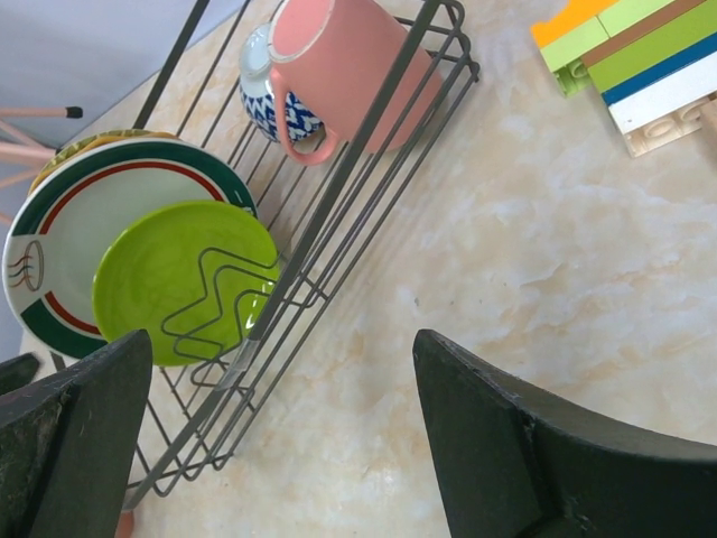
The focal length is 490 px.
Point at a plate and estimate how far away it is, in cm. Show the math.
Position in the image: (139, 174)
Edge pixels: (15, 313), (203, 150)
Apparent span = sqrt((203 - 15)^2 + (313 - 150)^2) = 249 px
True span: about 17.9 cm
Distance = focal length * true span / apparent span = 490 * 17.9 / 249 = 35.2 cm
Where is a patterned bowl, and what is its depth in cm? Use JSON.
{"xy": [258, 105], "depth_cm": 41.4}
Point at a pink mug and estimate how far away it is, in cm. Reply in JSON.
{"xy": [336, 38], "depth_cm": 27.7}
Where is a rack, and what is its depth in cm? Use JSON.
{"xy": [326, 202], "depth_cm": 27.7}
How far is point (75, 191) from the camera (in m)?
0.34
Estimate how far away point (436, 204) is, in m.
0.35
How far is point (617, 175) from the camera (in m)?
0.27
